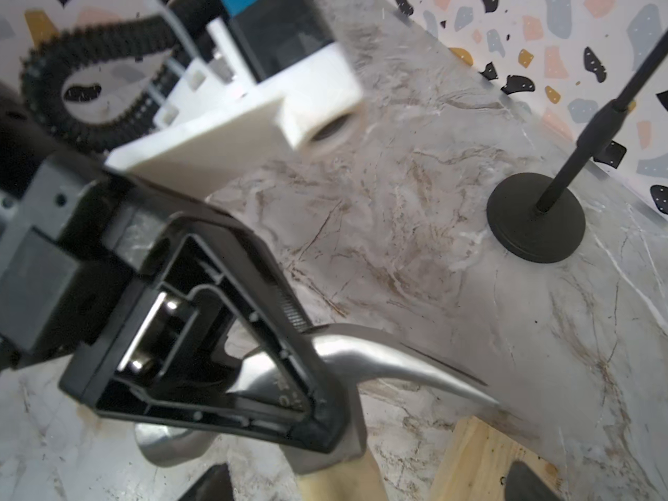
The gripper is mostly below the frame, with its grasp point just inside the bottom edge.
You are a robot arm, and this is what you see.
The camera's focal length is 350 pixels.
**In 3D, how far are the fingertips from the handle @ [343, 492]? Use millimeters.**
36 mm

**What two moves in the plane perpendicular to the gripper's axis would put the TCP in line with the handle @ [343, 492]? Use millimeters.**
left 10 mm, down 30 mm

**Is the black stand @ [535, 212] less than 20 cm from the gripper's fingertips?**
no

